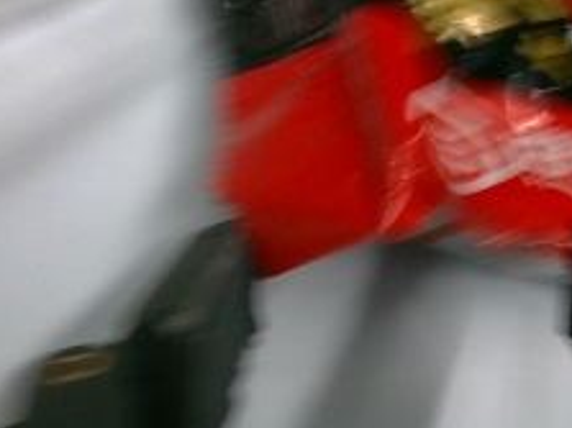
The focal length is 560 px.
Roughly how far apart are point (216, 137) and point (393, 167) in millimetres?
48

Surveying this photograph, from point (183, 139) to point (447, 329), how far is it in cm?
7.6

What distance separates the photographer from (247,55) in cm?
13.0

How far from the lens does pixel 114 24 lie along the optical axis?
0.469ft

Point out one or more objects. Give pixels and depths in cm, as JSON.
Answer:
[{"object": "packet", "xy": [537, 157], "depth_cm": 11.7}]

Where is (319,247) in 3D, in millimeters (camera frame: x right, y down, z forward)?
(6, 6, 94)

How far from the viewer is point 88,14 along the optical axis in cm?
14.2

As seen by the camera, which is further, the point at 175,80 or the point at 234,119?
the point at 175,80

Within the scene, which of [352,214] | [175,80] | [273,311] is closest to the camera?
[352,214]

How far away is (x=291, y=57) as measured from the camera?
123mm

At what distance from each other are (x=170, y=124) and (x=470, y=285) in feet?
0.273

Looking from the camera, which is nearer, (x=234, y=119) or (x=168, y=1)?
(x=234, y=119)

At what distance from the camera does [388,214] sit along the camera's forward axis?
0.304ft

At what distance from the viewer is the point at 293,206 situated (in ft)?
0.312

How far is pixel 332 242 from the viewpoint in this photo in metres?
0.093

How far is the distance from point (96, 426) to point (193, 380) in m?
0.012

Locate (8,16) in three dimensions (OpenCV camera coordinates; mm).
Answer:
(-58, -42, 127)

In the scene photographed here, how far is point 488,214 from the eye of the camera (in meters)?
0.101
